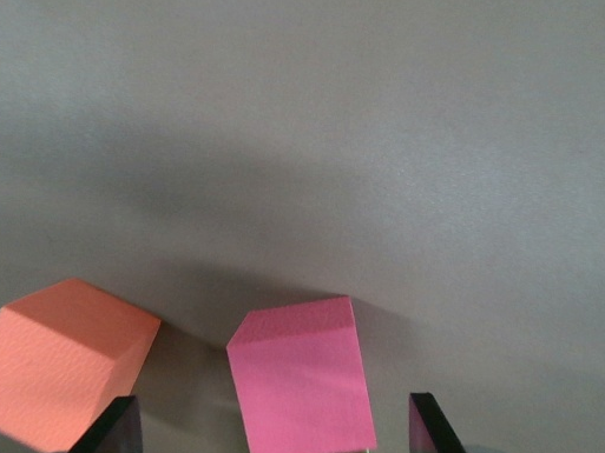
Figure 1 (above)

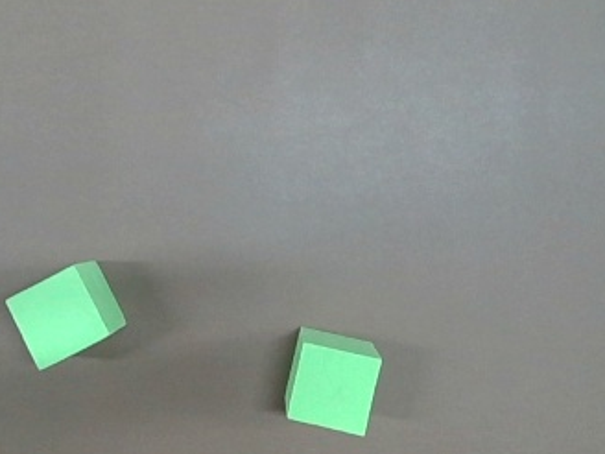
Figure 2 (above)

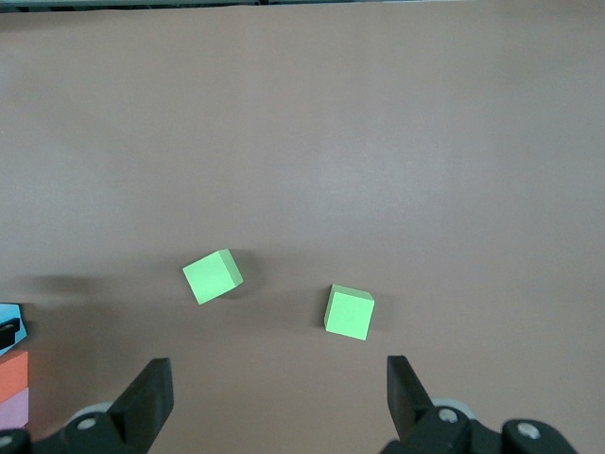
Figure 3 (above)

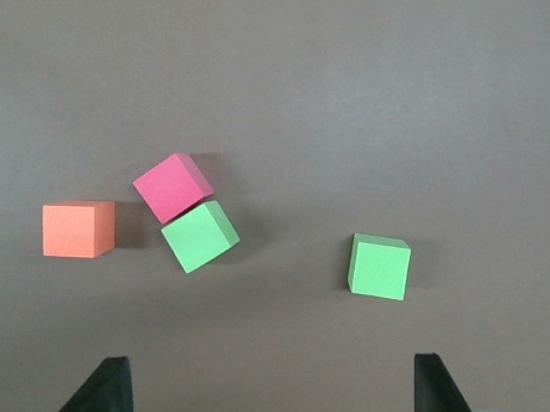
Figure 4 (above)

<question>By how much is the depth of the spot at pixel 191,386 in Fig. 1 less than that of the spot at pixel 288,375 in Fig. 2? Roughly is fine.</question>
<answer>13 in</answer>
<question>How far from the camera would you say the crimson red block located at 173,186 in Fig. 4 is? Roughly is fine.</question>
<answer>22 in</answer>
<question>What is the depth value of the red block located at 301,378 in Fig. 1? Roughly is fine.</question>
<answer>8 in</answer>
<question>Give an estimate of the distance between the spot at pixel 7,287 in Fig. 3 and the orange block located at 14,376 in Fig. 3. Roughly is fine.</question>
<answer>6 in</answer>
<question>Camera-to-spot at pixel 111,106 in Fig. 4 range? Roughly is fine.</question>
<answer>24 in</answer>
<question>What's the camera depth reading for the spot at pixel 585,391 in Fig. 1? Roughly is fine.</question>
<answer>10 in</answer>
